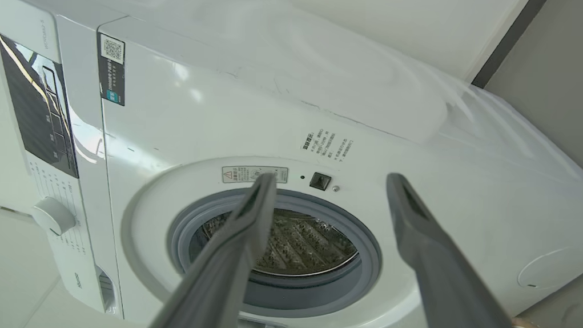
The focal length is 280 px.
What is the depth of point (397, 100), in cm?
39.0
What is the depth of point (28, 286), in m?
0.984
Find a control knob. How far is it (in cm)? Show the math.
Location: (53, 216)
Edges: (38, 201), (67, 231)
Apparent span = sqrt((67 - 38)^2 + (231 - 201)^2) = 42 px
Actual span: about 5.5 cm
Distance from the camera = focal length * actual span / apparent span = 280 * 5.5 / 42 = 36.7 cm
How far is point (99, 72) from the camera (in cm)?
26.2
